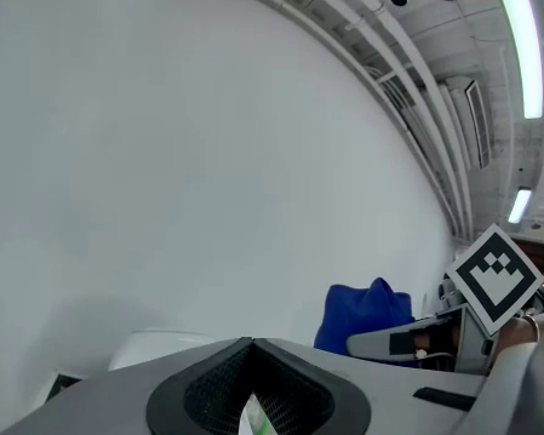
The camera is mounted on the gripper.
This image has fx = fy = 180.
Of the spot at pixel x=194, y=149 and the spot at pixel x=240, y=204, the lower depth value goes to the spot at pixel x=194, y=149.
From the viewpoint of this photo, the spot at pixel x=318, y=270 is 110 centimeters away.
Between the spot at pixel x=208, y=296 and the spot at pixel x=280, y=171, the greater distance from the camera belongs to the spot at pixel x=280, y=171.
The distance between the lens and the spot at pixel x=261, y=126 is 88 centimeters.
